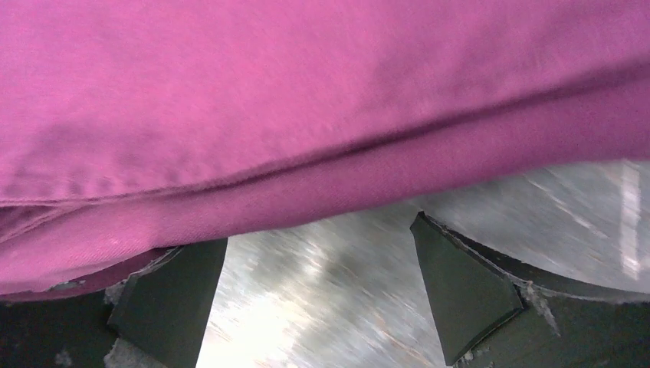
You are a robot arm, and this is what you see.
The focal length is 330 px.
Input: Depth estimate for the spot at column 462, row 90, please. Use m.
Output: 0.138 m
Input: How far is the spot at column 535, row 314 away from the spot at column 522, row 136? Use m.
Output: 0.088 m
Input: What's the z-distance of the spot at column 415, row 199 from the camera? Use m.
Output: 0.152 m
